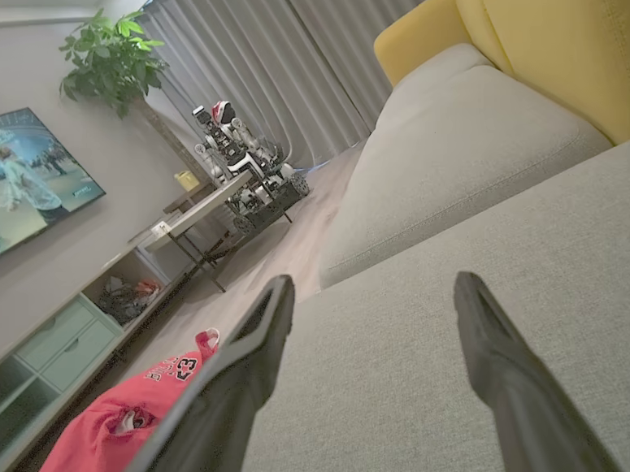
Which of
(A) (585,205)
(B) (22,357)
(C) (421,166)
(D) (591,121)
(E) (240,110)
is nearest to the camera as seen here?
(A) (585,205)

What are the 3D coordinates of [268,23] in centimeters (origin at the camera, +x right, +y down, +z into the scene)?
(-39.1, -183.8, 347.7)

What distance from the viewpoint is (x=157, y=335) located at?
2.531m

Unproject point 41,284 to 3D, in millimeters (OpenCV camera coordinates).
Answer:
(-1517, 271, 2462)

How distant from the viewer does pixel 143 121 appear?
352.7 centimetres

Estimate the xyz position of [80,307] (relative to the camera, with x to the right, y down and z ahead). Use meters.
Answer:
(-1.208, 0.370, 2.273)

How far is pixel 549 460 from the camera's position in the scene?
2.38 inches

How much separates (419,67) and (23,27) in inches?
111.24

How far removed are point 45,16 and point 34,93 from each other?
2.498ft

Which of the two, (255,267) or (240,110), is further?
(240,110)

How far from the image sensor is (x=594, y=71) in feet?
1.690

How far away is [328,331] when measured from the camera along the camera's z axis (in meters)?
0.463

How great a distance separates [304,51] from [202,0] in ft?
3.236

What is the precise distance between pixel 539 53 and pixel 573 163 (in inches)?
13.71

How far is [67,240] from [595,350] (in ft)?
9.735

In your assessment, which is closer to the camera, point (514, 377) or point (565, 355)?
point (514, 377)

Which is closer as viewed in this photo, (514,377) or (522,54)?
(514,377)

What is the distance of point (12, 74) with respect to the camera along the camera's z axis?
9.218 ft

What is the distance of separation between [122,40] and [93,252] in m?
1.627

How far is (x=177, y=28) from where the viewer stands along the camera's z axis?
371.6 centimetres

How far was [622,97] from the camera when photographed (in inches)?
19.32

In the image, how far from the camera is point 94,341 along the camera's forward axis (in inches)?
89.19

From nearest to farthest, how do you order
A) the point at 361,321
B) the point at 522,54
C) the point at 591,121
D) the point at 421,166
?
1. the point at 361,321
2. the point at 591,121
3. the point at 421,166
4. the point at 522,54
